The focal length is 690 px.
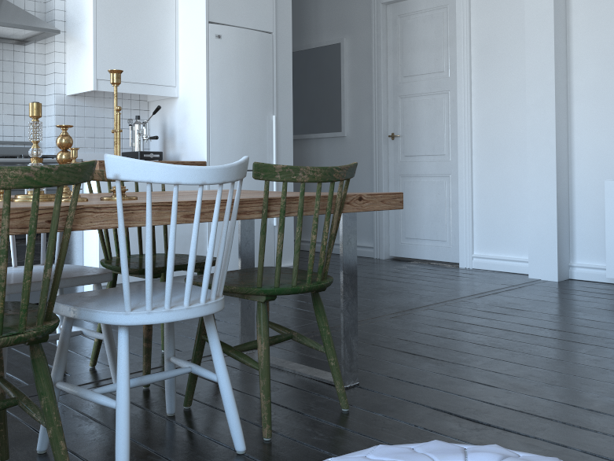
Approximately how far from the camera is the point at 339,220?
233 centimetres

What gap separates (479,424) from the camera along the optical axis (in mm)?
2268

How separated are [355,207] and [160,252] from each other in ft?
7.39

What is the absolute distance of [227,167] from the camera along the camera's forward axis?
1831 mm

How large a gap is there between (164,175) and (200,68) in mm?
3008

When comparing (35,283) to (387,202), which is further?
(387,202)

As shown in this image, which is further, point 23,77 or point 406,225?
point 406,225

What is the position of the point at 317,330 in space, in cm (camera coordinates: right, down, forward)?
(5, 50, 353)

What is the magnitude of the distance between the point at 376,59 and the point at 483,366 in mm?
4011

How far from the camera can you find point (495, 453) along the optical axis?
1049 millimetres

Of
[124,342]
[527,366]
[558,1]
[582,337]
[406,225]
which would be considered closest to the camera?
[124,342]

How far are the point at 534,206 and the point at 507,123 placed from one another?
74 centimetres

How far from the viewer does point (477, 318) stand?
384cm

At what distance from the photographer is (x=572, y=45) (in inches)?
198

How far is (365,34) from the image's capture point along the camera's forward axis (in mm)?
6415

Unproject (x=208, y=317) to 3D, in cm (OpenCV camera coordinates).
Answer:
(-28, 25, 201)

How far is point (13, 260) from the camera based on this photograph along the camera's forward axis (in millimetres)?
2648

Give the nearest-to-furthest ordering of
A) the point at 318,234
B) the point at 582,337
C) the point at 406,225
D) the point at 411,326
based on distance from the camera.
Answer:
the point at 582,337 → the point at 411,326 → the point at 406,225 → the point at 318,234

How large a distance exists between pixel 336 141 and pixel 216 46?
2427 mm

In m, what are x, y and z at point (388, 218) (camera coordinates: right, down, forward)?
(0.75, -0.12, 6.43)

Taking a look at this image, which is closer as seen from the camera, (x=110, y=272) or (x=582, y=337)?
(x=110, y=272)

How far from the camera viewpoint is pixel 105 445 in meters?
2.08

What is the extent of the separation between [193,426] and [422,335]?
1.53m
